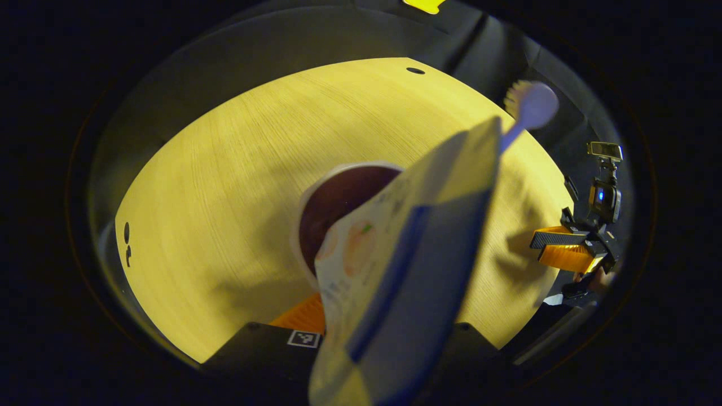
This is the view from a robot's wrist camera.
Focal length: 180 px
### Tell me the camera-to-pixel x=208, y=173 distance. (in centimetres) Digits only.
18.5

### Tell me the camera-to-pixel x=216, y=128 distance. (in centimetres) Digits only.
21.1

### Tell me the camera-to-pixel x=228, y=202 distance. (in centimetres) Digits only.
17.7

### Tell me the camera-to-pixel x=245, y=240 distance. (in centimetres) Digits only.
16.6

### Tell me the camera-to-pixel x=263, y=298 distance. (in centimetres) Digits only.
14.7

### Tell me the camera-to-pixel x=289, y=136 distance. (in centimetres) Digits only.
21.5

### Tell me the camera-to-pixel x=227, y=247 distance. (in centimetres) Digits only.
15.9

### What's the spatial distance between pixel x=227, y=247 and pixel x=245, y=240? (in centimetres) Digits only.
2.8

